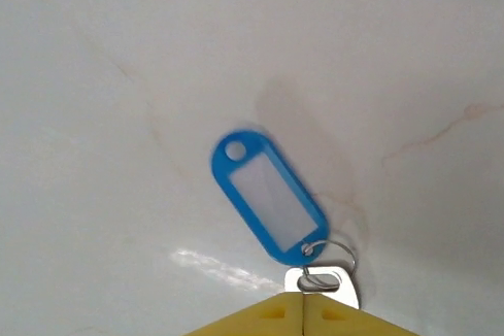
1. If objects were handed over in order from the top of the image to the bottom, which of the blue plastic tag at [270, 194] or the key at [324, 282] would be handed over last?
the key
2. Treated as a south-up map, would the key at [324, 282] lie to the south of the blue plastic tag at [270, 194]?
no
